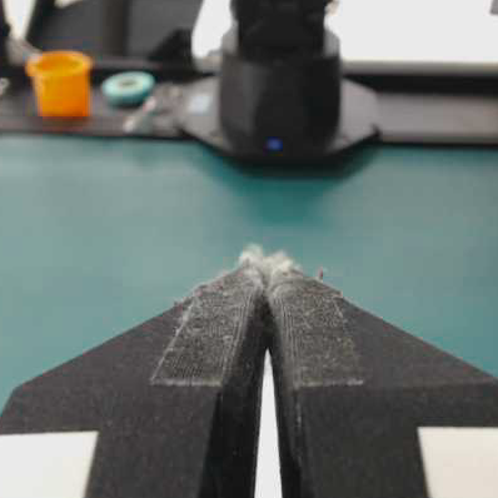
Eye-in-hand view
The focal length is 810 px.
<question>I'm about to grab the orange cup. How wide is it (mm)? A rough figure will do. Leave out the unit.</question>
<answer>60</answer>
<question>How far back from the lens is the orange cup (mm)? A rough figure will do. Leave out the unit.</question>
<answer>870</answer>
